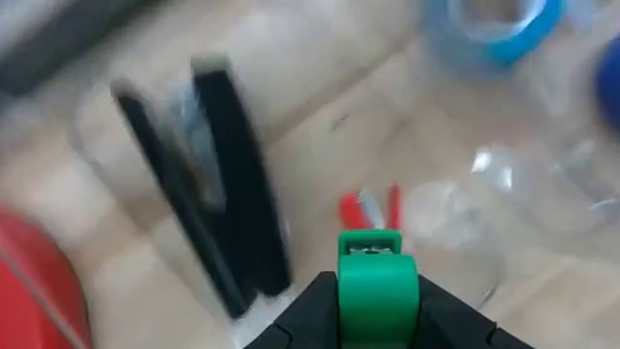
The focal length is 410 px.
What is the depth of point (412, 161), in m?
0.22
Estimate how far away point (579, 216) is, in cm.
22.2
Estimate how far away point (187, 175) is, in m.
0.19
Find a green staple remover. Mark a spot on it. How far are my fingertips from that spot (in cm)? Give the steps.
Where the fingertips would meet: at (371, 300), depth ≈ 11.0 cm
Green staple remover: at (377, 299), depth ≈ 8.8 cm
Forward = object depth - fingertip depth = 8.8 - 11.0 = -2.2 cm
Right of the fingertips ≈ -0.1 cm
Down from the fingertips ≈ -0.4 cm
Distance = √(forward² + right² + down²) = √((-2.2)² + (-0.1)² + (-0.4)²) = 2.2 cm
